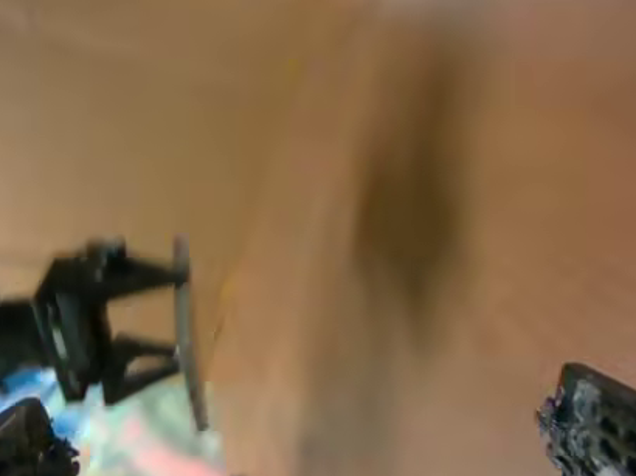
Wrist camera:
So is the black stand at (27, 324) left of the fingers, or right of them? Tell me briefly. Pretty sure it's left.
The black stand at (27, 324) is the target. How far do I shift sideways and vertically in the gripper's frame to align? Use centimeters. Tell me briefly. Go 18.1 cm left and 13.0 cm down.
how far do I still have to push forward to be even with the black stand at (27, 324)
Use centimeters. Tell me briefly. The black stand at (27, 324) is 22.0 cm ahead.
